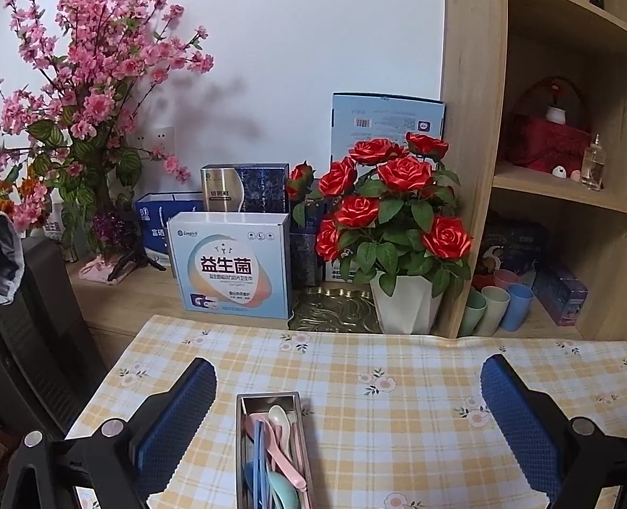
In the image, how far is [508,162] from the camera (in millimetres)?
683

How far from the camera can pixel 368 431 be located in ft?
1.49

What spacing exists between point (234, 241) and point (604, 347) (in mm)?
931

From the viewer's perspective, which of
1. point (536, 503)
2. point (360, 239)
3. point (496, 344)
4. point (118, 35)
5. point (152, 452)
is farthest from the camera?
point (118, 35)

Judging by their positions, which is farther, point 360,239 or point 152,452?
point 360,239

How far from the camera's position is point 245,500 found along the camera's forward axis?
1.044ft

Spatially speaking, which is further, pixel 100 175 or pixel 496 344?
pixel 100 175

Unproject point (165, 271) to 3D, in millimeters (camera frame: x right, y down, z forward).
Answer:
(-477, 50, 986)

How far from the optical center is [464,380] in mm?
536

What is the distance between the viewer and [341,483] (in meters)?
0.37

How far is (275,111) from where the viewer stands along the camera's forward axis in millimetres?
851

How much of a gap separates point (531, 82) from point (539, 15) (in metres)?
0.27

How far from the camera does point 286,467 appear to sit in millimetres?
369

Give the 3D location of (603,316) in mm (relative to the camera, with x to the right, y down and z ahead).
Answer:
(710, 151, 567)

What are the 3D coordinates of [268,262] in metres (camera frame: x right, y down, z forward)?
(-0.097, 0.017, 0.709)

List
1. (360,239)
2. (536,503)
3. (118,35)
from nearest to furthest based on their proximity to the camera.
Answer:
(536,503) → (360,239) → (118,35)

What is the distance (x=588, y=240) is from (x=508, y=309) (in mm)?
320

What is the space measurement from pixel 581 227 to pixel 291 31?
3.158 feet

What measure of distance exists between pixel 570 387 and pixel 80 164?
1307 mm

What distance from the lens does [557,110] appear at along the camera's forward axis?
0.59 m

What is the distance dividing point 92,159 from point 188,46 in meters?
0.42

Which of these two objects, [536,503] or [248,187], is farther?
[248,187]

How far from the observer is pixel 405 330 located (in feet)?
2.16
